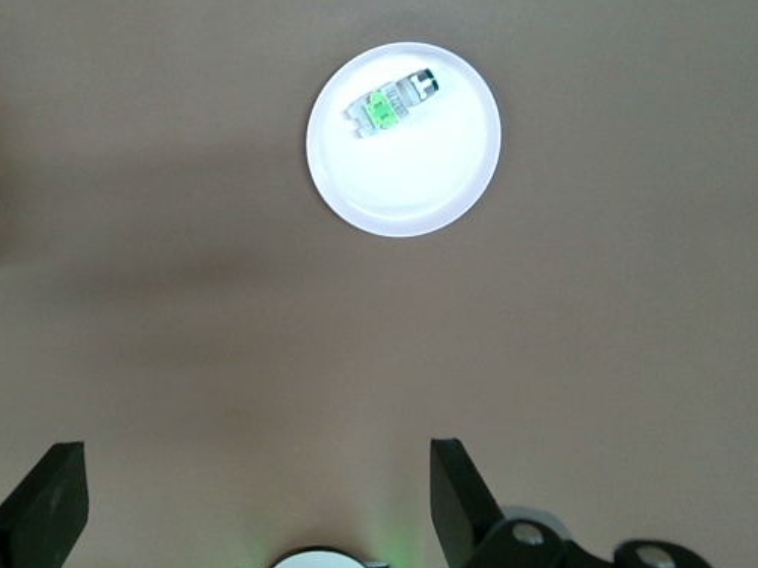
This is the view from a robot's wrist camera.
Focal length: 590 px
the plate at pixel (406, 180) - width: 183 mm.
